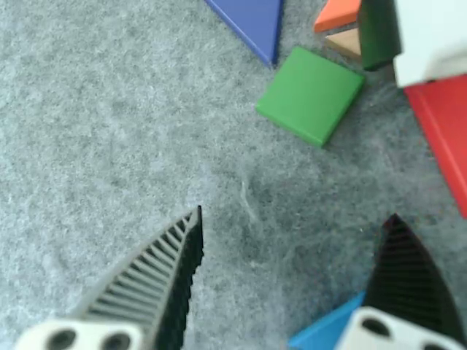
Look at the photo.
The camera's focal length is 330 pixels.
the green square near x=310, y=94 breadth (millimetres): 35
